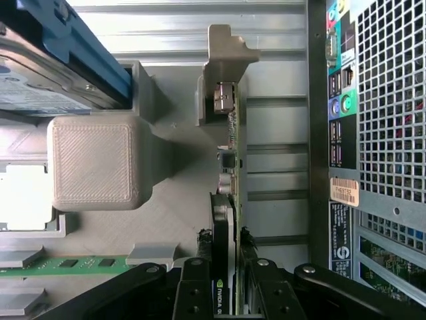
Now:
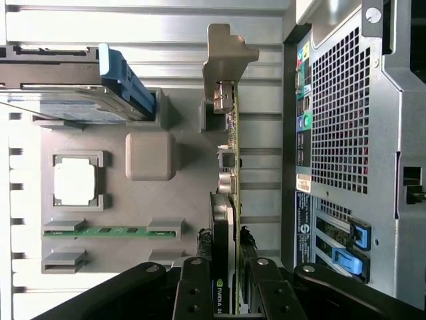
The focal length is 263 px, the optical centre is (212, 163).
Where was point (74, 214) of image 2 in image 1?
[26, 241]
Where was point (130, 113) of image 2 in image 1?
[89, 95]
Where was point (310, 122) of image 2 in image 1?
[355, 103]
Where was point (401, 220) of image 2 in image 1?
out of view
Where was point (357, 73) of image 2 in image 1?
out of view
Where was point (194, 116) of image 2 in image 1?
[188, 103]
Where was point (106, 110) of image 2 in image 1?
[44, 87]
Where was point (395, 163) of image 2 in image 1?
out of view
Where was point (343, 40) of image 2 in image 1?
out of view
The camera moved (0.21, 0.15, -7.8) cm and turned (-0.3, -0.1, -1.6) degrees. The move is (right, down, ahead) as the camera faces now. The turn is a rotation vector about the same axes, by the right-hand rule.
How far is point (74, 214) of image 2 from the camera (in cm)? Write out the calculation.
Match in image 1: (26, 241)
Lens distortion: small
Corrected for the turn = (26, 241) rotated by (0.3, 0.1, 1.6) degrees = (25, 234)
Parallax in x = 25 - 74 = -49 px
Pixels from centre = 25 - 212 = -187 px
Depth = (focal length * move right - pixels from centre * move ahead) / parallax = (263 * 0.21 - (-187) * (-7.8)) / (-49) = (55.23 - 1458.6) / (-49) = -1403.37 / (-49) = 28.6 cm
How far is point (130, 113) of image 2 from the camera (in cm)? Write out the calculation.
Match in image 1: (89, 95)
Lens distortion: small
Corrected for the turn = (89, 95) rotated by (0.3, 0.1, 1.6) degrees = (91, 90)
Parallax in x = 91 - 130 = -39 px
Pixels from centre = 91 - 212 = -121 px
Depth = (focal length * move right - pixels from centre * move ahead) / parallax = (263 * 0.21 - (-121) * (-7.8)) / (-39) = (55.23 - 943.8) / (-39) = -888.57 / (-39) = 22.8 cm
